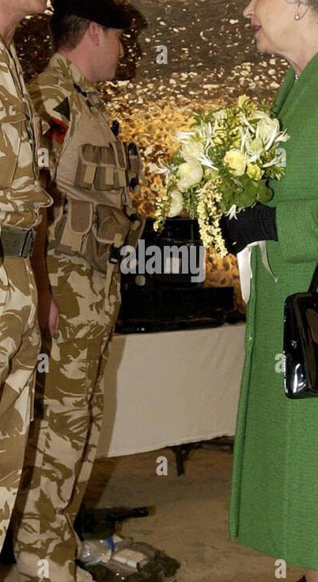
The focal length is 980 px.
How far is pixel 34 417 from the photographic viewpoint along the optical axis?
2913 mm

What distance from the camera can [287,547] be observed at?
1.90 meters

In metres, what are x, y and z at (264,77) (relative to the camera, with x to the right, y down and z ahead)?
(0.63, -1.28, 5.86)

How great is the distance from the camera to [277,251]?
1.93m

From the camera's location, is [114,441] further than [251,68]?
No

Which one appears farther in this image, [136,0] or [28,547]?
[136,0]

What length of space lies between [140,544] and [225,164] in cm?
194

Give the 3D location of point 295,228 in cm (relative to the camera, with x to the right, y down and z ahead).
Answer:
(26, -12, 183)

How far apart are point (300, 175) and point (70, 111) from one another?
1242mm

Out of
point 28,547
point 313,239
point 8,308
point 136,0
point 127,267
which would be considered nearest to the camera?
point 313,239

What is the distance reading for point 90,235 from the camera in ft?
9.47

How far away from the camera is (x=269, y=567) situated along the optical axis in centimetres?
335

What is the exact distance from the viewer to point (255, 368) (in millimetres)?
2033

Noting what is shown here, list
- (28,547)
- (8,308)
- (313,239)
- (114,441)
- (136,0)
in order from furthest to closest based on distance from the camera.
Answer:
(136,0) → (114,441) → (28,547) → (8,308) → (313,239)

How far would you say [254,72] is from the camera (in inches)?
230

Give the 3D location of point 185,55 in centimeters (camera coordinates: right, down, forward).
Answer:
(16, -139, 578)

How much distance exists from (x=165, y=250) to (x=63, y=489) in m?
1.85

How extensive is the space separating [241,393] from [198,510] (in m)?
2.18

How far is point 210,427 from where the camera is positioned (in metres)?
4.03

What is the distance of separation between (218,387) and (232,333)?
0.81ft

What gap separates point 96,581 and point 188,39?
358cm

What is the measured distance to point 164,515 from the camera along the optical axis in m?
4.07

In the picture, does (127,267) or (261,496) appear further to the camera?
(127,267)
